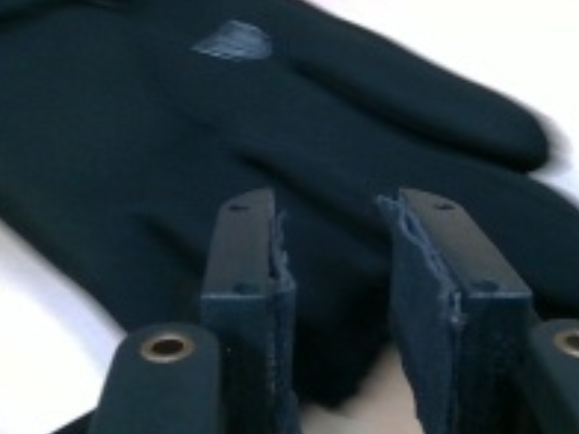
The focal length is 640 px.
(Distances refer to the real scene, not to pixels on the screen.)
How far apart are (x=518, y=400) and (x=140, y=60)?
149 mm

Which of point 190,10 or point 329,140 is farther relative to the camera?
point 190,10

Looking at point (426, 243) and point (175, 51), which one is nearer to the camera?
point (426, 243)

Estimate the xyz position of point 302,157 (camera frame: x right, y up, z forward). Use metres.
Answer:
(0.003, 0.015, 0.165)

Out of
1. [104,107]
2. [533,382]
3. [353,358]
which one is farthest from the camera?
[104,107]

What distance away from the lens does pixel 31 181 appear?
17.3cm

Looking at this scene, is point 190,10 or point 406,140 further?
point 190,10

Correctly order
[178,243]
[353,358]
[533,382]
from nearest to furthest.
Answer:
[533,382], [353,358], [178,243]

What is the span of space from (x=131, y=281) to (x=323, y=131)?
62mm

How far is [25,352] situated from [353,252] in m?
0.093

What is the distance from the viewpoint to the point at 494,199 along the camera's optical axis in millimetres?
152

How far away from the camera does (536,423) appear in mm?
70

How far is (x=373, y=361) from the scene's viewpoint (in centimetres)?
13.8

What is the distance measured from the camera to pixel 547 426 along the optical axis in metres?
0.065

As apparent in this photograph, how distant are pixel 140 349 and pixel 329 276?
0.076m

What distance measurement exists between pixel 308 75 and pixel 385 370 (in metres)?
0.086

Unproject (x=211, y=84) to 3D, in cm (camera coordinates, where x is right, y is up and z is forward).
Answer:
(-2.2, 3.8, 18.1)

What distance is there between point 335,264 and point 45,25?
0.117m

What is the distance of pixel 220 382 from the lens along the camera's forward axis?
0.065 m

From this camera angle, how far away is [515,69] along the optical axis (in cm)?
18.0

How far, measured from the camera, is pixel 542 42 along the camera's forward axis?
0.182m

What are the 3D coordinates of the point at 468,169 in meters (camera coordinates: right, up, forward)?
(0.045, 0.012, 0.160)

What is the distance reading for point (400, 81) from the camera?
17.4cm
